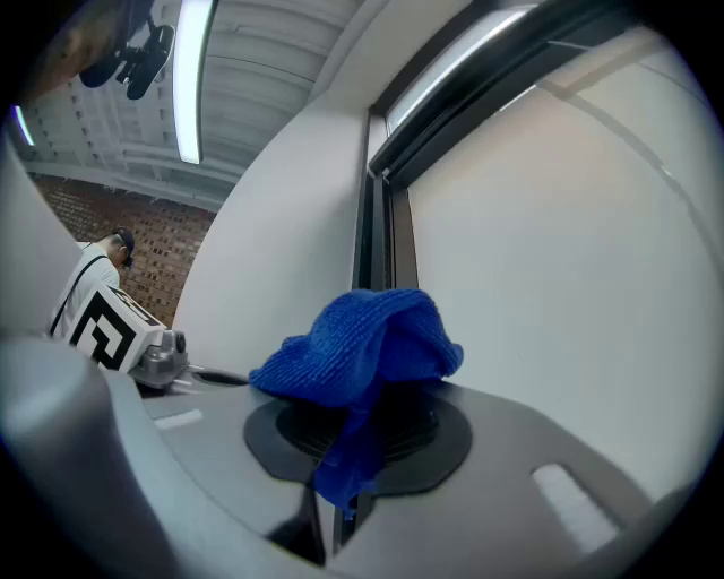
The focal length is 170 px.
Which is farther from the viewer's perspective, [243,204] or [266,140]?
[266,140]

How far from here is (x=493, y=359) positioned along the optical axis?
152 mm

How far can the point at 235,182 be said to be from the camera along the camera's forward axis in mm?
1230

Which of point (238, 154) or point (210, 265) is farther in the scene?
point (238, 154)

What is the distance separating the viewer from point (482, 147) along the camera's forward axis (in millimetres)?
214

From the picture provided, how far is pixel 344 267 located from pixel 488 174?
11.89 inches

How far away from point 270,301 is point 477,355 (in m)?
0.30

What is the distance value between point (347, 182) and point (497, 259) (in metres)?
0.42

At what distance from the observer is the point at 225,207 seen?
0.25 meters

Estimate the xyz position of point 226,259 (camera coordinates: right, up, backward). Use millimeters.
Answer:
(-219, 40, -232)

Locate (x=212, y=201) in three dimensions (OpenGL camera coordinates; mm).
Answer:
(-1559, 858, -1322)

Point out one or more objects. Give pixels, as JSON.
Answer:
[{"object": "bunched blue cloth", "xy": [360, 351]}, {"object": "person", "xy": [87, 283]}]

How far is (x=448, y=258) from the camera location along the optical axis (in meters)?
0.24

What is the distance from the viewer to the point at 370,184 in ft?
1.33

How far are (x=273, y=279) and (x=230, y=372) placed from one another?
15.6 centimetres

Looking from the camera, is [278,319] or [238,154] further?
[238,154]

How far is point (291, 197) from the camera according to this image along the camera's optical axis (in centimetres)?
33.1

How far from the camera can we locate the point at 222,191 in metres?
1.34
